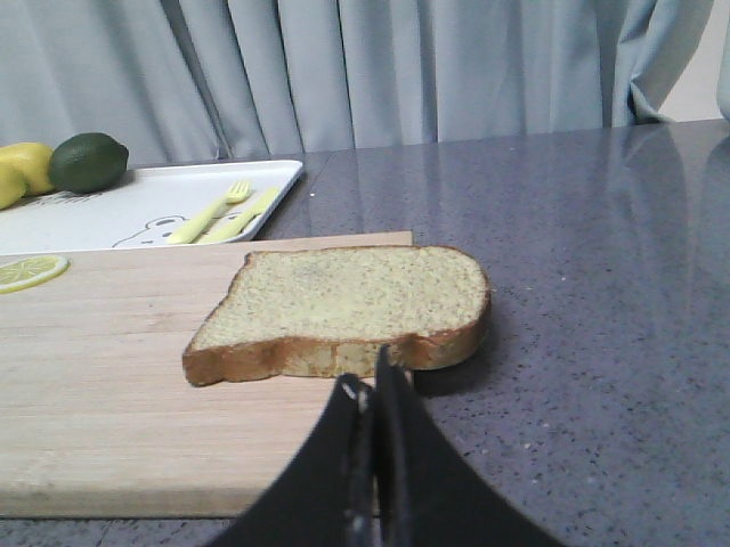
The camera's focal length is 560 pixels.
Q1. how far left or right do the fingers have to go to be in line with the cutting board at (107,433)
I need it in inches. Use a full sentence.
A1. The arm's lateral step to align the jaws with the cutting board at (107,433) is 4.3 inches to the left.

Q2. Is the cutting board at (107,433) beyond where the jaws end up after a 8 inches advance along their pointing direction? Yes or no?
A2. no

